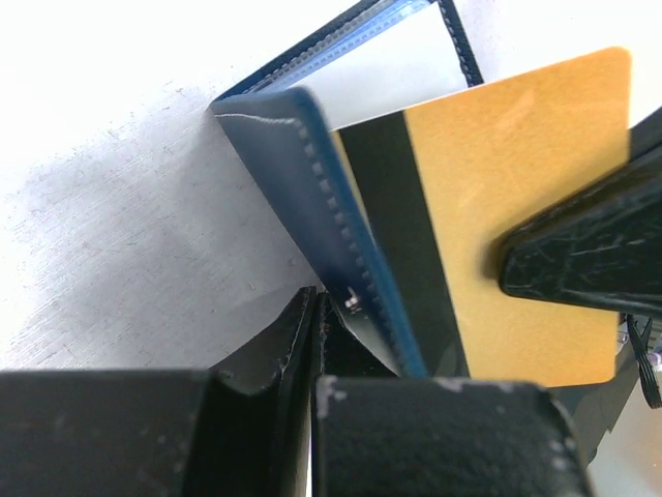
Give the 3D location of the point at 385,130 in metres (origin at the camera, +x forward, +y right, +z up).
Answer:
(0.075, 0.010, 0.023)

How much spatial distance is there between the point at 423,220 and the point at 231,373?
0.048 meters

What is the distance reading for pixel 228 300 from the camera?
135mm

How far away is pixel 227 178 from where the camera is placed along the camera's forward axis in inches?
5.12

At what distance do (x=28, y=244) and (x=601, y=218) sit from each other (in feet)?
0.424

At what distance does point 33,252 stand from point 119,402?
0.308ft

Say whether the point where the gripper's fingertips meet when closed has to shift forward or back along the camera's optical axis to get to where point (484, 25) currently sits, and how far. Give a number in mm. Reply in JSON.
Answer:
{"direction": "forward", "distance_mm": 39}

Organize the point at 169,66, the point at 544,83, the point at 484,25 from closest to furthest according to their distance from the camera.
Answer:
the point at 544,83, the point at 169,66, the point at 484,25

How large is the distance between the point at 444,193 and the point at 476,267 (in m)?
0.019

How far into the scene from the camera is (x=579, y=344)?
0.097 meters

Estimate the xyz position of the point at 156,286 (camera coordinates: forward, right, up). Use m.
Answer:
(0.122, -0.052, -0.010)

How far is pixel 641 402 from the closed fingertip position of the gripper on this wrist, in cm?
38.5

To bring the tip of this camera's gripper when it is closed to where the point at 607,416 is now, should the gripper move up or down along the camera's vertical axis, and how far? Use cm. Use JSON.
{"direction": "down", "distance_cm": 11.6}

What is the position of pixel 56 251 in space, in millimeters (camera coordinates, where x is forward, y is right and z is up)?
(107, -72, 1)

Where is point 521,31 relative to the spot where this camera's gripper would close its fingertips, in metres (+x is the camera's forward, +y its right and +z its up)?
(0.055, 0.103, 0.130)

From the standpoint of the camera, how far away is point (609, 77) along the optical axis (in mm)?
64

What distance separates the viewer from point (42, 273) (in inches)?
4.16

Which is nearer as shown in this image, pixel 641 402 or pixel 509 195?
pixel 509 195

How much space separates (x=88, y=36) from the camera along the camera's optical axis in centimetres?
10.5

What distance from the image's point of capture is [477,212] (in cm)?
8.1

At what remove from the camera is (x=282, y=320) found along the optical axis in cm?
11.1

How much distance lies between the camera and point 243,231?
135 mm

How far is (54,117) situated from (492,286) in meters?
0.115

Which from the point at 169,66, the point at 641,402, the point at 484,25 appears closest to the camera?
the point at 169,66

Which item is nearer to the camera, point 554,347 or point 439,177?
point 439,177

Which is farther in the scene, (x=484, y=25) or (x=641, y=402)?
(x=641, y=402)

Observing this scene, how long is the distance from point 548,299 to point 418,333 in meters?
0.031
